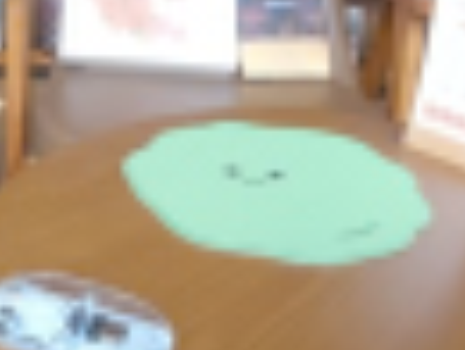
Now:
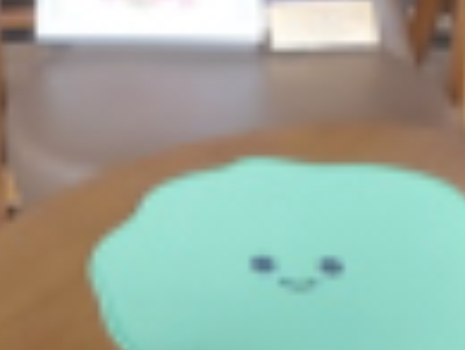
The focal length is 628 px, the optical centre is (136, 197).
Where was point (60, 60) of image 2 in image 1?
[77, 77]
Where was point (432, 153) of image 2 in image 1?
[354, 126]
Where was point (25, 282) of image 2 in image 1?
[80, 174]
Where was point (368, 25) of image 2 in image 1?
[323, 61]
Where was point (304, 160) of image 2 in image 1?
[260, 125]
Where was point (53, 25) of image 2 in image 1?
[72, 48]
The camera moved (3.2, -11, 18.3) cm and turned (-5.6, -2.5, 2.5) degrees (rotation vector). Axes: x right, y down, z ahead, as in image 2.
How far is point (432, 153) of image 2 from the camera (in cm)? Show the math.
Same point in image 1: (354, 126)
Lens distortion: too large to triangulate
Depth by eye: about 40.9 cm
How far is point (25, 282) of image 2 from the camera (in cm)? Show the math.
Same point in image 1: (80, 174)
Lens distortion: small
Corrected for the turn = (80, 174) rotated by (5.6, 2.5, -2.5) degrees = (105, 114)
Disparity in y = 114 - 282 = -168 px
Pixels from centre = 114 - 197 = -83 px
Depth = (focal length * move down - pixels from centre * move ahead) / disparity = (628 * (-11) - (-83) * 18.3) / (-168) = (-6908 - (-1518.9)) / (-168) = -5389.1 / (-168) = 32.1 cm
